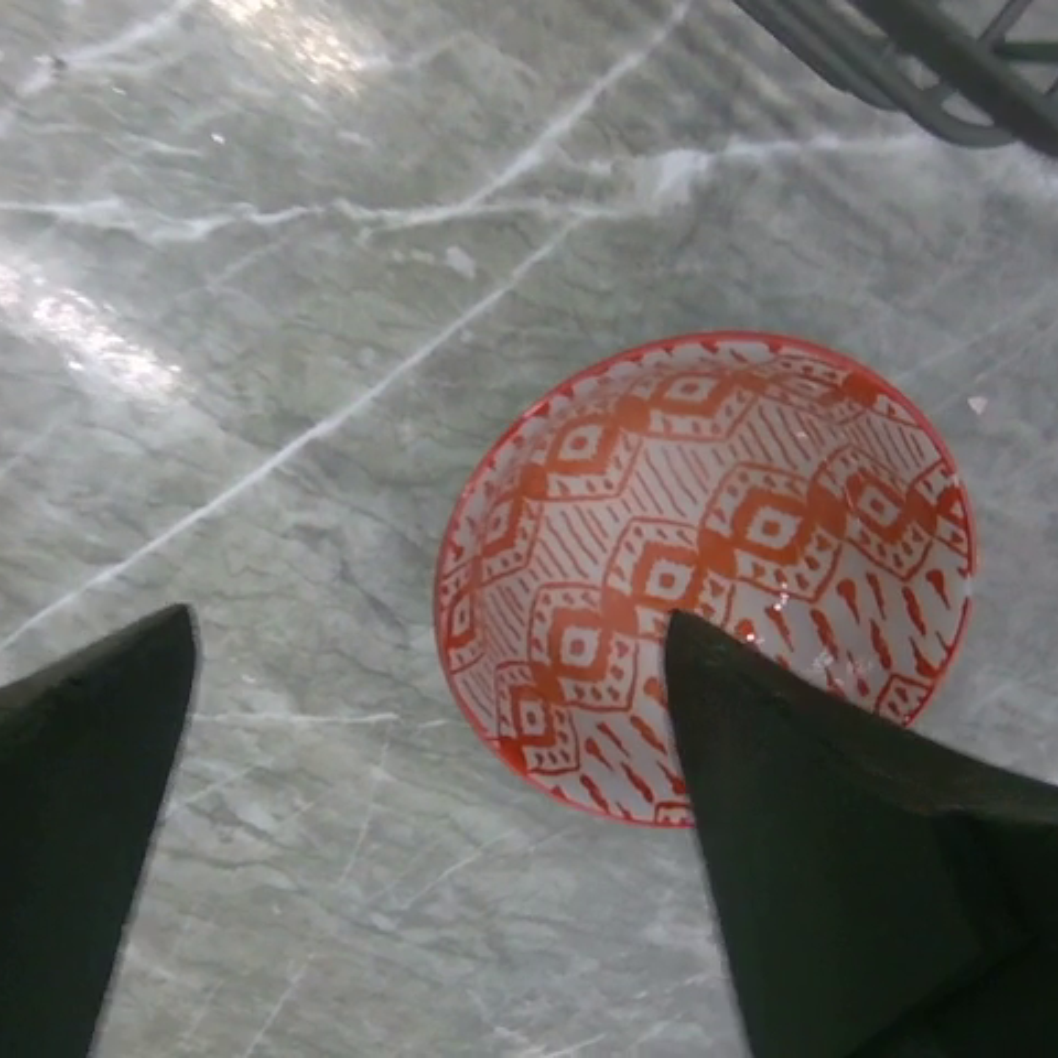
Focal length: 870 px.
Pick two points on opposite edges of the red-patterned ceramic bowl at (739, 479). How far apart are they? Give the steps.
True span ≈ 11.5 cm
Opposite edges: (451, 681), (948, 455)
Apparent span = √((948 - 451)² + (681 - 455)²) = 546 px
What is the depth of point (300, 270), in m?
0.220
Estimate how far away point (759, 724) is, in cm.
9.8
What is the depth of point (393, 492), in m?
0.240
